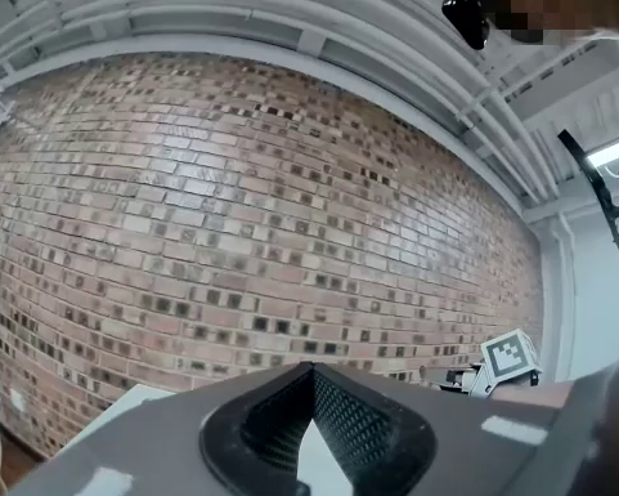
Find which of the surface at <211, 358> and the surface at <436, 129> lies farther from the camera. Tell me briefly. That would be the surface at <436, 129>.
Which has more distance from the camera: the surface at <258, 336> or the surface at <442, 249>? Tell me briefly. The surface at <442, 249> is farther.
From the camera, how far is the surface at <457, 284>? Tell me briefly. I'd estimate 36.8 inches.
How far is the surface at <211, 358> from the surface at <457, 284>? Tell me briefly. I get 48.8 inches.
